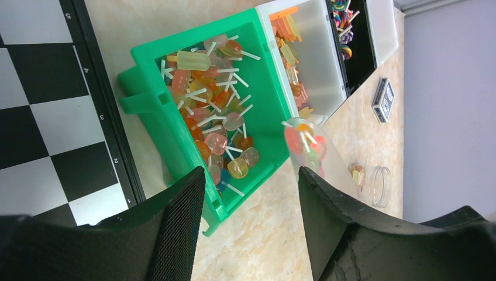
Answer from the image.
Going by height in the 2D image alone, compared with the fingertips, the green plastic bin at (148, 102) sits higher.
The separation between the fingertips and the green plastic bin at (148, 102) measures 8.8 centimetres.
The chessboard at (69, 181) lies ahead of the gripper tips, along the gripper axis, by 1.2 centimetres.
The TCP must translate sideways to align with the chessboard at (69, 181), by 13.1 centimetres to the left.
